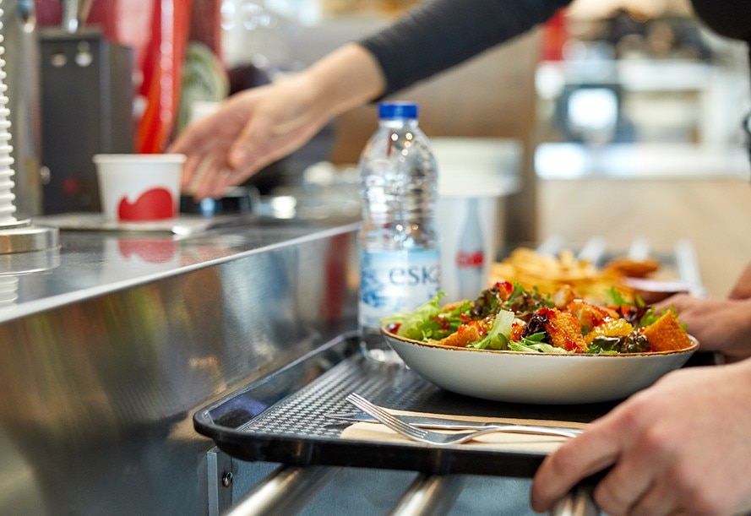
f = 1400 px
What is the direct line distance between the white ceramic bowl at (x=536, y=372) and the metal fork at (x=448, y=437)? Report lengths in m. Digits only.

0.108

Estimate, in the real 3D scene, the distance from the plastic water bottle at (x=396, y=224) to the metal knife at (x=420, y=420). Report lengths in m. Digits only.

0.484

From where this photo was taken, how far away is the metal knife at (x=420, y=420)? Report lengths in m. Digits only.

0.920

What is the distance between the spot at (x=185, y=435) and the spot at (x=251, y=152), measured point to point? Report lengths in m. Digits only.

0.525

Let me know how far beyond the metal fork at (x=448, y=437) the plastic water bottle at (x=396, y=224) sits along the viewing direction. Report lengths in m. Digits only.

0.509

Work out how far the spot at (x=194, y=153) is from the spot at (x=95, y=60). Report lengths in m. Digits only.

0.143

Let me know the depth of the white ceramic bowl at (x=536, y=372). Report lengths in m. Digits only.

0.953

